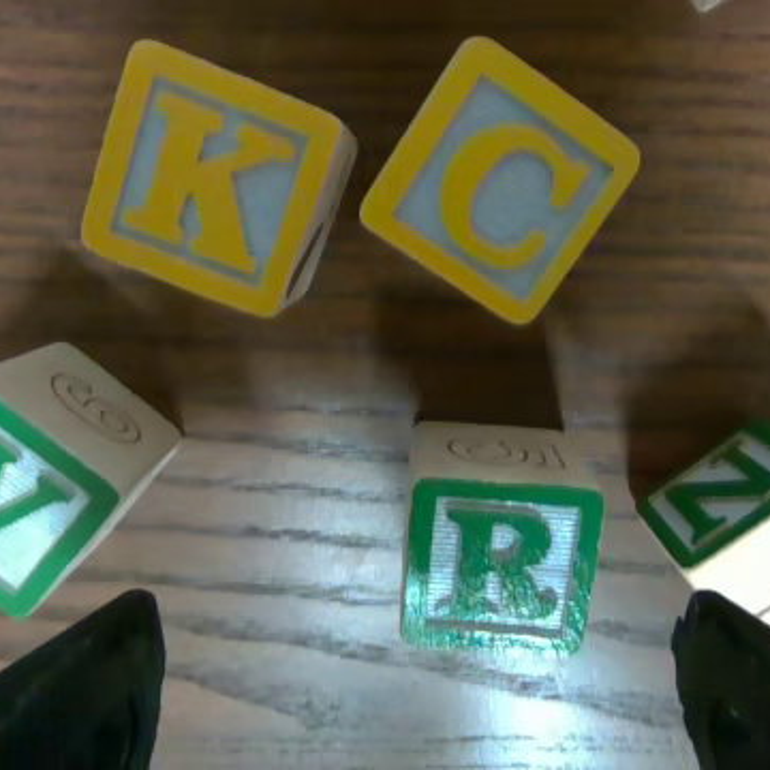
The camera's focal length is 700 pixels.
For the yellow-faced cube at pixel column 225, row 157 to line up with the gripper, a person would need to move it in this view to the right.
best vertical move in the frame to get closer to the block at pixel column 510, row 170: up
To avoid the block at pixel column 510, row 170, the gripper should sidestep left.
